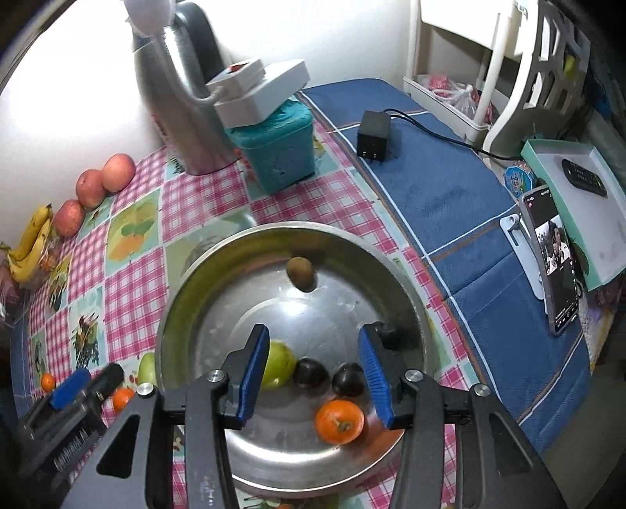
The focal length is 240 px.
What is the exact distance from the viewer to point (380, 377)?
0.08m

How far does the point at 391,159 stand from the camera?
275mm

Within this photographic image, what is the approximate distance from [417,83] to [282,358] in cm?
55.5

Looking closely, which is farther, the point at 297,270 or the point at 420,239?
the point at 420,239

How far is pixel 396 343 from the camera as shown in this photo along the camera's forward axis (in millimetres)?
181

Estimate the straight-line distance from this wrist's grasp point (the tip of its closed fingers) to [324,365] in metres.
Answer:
0.08

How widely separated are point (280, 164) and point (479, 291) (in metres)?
0.24

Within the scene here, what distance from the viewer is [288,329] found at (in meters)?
0.21

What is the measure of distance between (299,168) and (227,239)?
11.4 cm

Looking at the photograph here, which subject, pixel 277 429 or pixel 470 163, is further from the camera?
pixel 470 163

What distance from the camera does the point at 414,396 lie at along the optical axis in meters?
0.07

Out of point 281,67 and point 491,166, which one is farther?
point 491,166

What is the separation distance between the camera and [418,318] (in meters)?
0.17

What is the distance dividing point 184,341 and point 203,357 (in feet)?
0.08

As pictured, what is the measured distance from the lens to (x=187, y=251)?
0.25 metres

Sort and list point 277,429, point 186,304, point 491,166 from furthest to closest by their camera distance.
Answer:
point 491,166, point 186,304, point 277,429

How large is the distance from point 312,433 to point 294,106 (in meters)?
0.31

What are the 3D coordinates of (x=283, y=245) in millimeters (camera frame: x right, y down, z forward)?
(-26, -22, 219)

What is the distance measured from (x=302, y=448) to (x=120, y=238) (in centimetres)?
36.0

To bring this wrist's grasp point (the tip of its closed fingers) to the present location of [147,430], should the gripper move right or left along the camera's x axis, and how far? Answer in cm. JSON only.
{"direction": "left", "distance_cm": 4.9}

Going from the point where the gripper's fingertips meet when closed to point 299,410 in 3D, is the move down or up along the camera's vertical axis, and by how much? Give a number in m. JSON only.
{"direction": "down", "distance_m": 0.083}

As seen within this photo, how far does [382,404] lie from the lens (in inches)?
2.77

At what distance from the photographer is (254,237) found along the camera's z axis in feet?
0.70

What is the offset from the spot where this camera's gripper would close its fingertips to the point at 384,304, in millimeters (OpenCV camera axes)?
(60, -7, 67)

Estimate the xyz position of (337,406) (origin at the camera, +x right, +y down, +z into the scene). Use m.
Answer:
(0.019, 0.101, 0.157)

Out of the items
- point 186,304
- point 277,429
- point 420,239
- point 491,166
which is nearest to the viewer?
point 277,429

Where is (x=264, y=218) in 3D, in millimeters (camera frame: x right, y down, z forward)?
(-52, -56, 257)
